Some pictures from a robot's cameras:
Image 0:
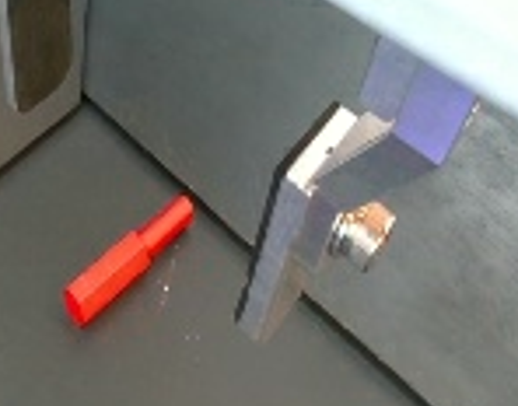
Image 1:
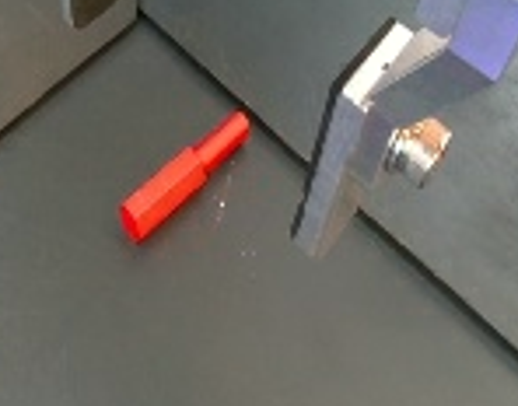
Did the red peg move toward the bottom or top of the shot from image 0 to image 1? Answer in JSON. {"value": "top"}
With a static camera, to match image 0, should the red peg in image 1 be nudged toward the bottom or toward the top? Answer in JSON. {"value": "toward the bottom"}
